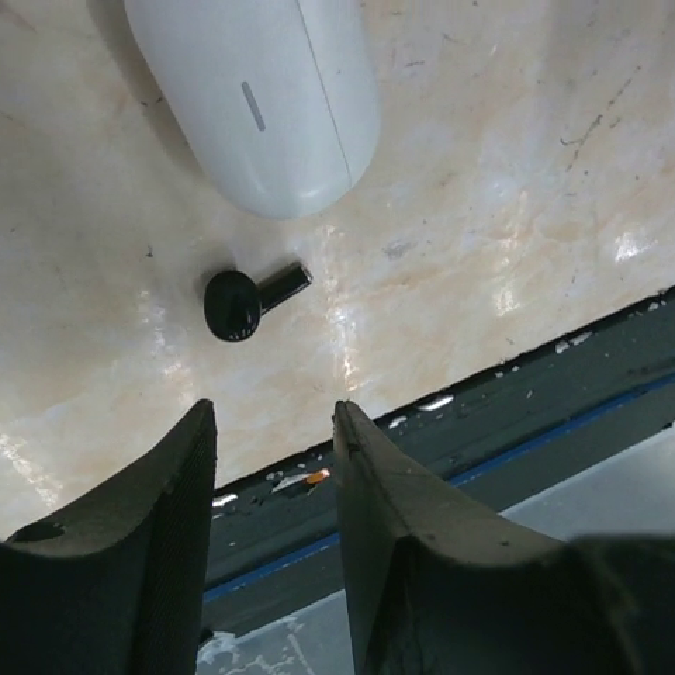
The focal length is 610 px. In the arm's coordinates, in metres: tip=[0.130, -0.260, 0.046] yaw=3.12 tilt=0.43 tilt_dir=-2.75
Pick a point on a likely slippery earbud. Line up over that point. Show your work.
Likely slippery earbud: at (238, 301)
Where the gripper would land: (226, 328)
Gap right in the picture ≈ 0.002 m
Gap up in the picture ≈ 0.016 m
Picture right, in the arm's axes = (cos(yaw), sin(yaw)) = (cos(3.12), sin(3.12)) = (-1.000, 0.022)
Picture up, in the arm's axes = (-sin(yaw), cos(yaw)) = (-0.022, -1.000)
Move = gap right × picture right + gap up × picture up = 0.002 × (-1.000, 0.022) + 0.016 × (-0.022, -1.000) = (-0.002, -0.016) m
New position = tip + move = (0.130, -0.260) + (-0.002, -0.016) = (0.128, -0.276) m
Distance to move = √((-0.002)² + (-0.016)²) = 0.016 m
Already lined up (within 0.02 m)? 0.016 < 0.02, so yes
